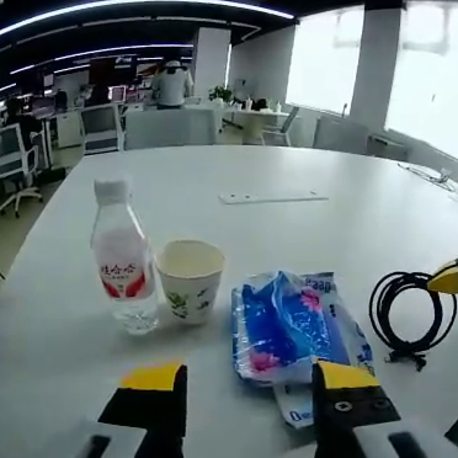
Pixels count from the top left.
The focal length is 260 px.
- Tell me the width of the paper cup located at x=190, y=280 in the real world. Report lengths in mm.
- Approx. 59 mm
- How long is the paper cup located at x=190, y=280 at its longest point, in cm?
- Approx. 9.5 cm
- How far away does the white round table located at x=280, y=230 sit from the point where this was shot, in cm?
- Approx. 49.4 cm
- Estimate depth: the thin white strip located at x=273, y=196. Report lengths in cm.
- Approx. 63.4 cm
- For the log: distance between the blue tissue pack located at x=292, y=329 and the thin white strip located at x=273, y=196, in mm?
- Approx. 444 mm
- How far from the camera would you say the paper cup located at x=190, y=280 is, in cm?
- Approx. 24.3 cm
